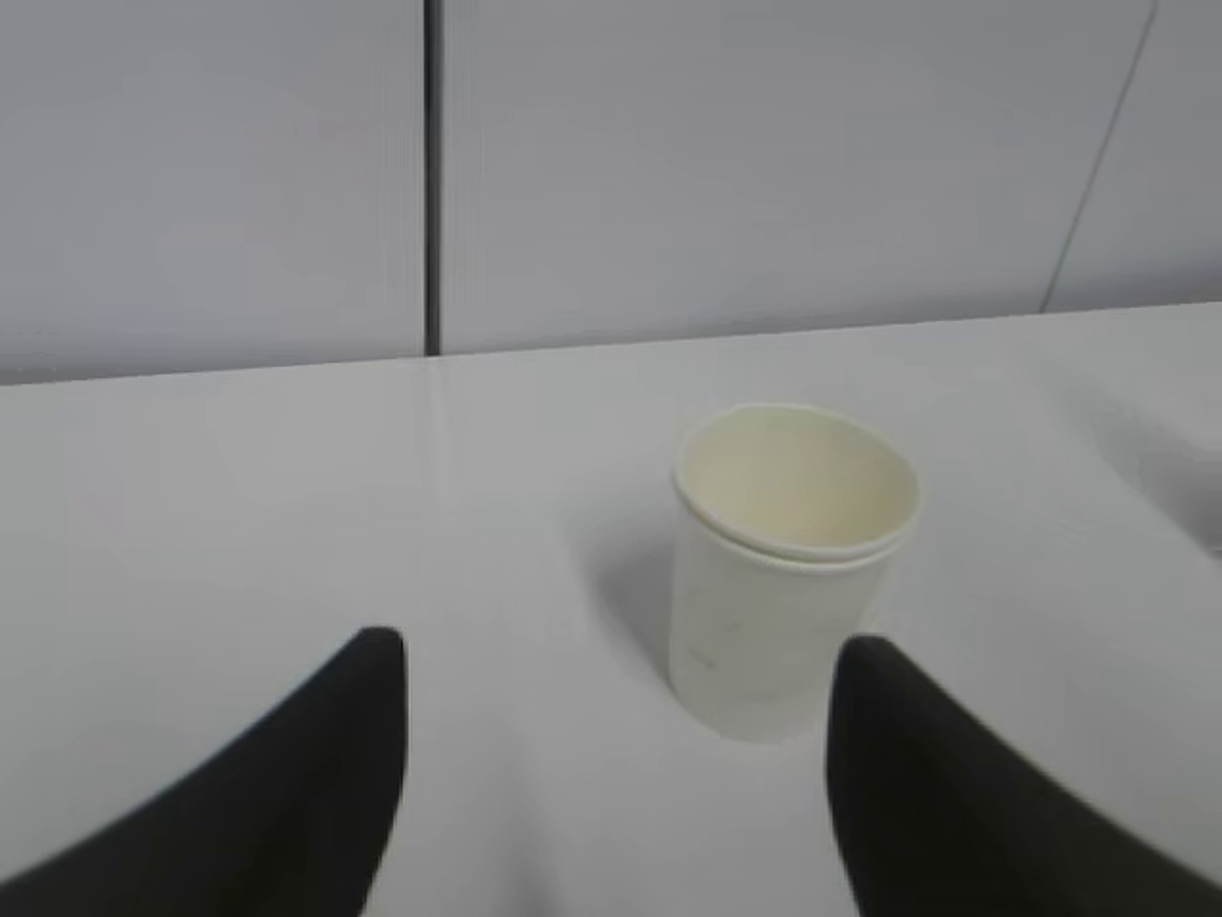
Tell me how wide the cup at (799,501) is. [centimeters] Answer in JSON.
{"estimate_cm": 5.8}
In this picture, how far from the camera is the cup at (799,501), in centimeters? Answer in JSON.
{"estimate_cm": 30.0}
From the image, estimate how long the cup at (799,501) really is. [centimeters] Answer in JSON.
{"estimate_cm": 10.4}
